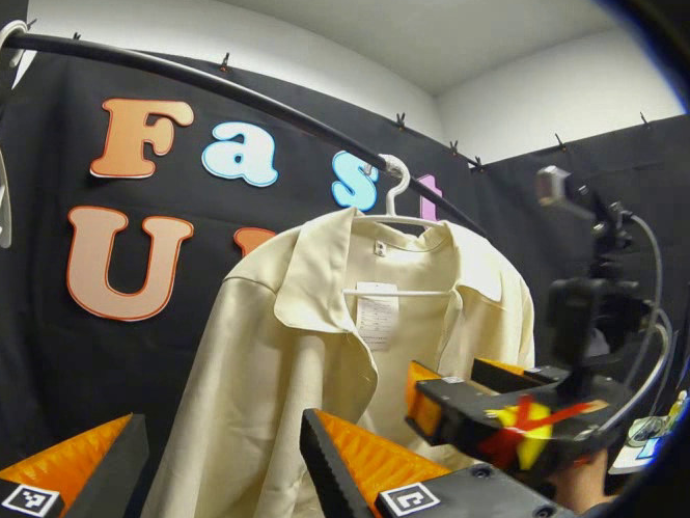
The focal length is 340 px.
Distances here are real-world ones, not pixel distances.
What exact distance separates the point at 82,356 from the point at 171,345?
0.223 m

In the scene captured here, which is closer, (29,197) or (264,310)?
(264,310)

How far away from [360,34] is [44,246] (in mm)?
2360

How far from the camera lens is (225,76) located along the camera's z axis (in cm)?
91.5

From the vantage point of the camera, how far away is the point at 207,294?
0.726 meters

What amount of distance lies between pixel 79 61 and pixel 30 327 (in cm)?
93.9

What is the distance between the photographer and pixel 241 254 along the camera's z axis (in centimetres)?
80.7

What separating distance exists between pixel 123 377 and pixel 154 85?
0.958 metres

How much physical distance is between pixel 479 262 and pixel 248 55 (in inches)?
64.32

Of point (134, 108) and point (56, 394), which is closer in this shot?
point (56, 394)

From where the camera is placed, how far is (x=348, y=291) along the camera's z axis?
37.8cm

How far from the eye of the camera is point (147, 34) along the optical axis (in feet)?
3.204

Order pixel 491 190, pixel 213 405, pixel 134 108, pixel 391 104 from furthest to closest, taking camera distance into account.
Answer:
pixel 391 104, pixel 491 190, pixel 134 108, pixel 213 405

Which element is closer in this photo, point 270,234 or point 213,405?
point 213,405

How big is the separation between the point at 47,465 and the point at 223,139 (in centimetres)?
97.5

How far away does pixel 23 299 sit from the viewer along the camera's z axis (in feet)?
1.637

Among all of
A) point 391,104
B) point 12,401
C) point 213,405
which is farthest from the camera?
point 391,104

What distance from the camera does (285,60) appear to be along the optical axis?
1.536 metres

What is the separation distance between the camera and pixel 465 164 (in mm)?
1570

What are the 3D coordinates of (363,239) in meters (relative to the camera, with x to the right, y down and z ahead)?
(0.024, -0.027, 0.410)

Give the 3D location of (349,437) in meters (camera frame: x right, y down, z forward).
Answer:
(0.008, 0.082, 0.120)

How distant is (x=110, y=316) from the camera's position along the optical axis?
0.589 m

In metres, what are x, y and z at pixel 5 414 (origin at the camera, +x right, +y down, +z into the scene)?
(-0.765, 0.454, 0.391)
